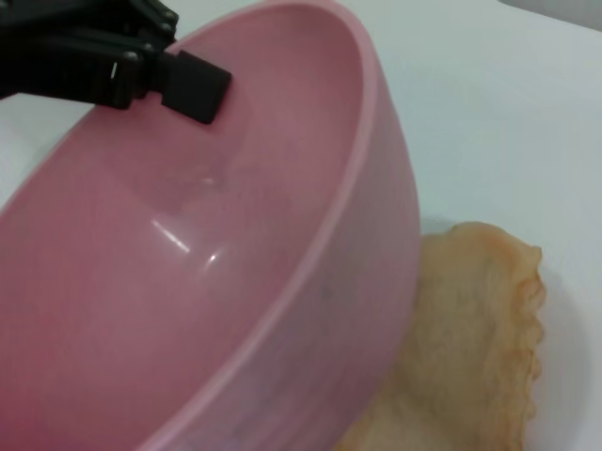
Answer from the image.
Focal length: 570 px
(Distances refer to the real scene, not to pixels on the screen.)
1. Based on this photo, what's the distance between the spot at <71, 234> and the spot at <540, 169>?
21.3cm
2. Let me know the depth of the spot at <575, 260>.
24.4cm
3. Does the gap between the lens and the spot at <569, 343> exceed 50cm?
No
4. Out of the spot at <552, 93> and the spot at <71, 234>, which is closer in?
The spot at <71, 234>
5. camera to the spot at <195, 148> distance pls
20.3cm
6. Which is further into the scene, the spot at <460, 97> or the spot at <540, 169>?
The spot at <460, 97>
